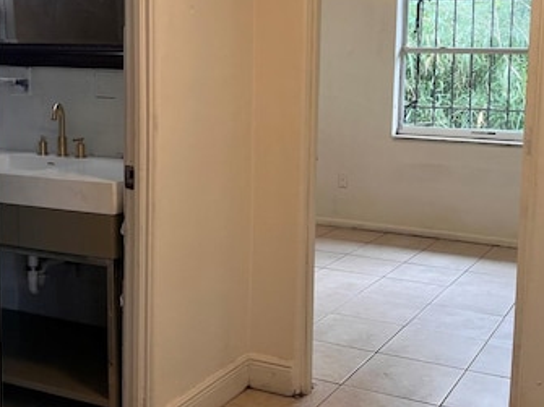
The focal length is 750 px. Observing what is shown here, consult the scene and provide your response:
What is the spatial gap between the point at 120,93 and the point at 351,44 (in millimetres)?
2960

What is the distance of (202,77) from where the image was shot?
2.56 m

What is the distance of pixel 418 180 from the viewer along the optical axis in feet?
18.1

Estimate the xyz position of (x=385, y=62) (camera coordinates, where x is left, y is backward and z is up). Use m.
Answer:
(-0.85, -5.52, 1.06)

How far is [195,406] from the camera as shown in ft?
8.98

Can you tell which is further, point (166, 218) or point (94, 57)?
point (94, 57)

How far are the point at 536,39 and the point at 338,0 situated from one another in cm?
341

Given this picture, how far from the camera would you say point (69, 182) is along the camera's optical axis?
2.58m

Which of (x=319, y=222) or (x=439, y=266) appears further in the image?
(x=319, y=222)

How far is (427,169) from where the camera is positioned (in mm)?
5474

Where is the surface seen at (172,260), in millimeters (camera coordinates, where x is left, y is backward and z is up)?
(328, -2538, -186)

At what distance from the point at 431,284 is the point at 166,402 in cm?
229

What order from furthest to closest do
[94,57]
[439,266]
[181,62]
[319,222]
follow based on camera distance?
[319,222], [439,266], [94,57], [181,62]

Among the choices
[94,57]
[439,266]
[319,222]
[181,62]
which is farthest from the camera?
[319,222]

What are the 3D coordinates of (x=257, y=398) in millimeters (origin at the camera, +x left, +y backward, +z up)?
(54, -2976, -750)

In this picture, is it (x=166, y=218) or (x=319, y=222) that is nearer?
(x=166, y=218)

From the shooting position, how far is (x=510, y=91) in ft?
17.3

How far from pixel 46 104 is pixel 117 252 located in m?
0.98

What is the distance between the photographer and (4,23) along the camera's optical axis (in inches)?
128

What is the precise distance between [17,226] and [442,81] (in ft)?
12.0

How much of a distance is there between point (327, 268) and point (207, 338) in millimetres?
2104

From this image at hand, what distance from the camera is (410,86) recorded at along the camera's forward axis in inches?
222

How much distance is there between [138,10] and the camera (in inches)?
89.9
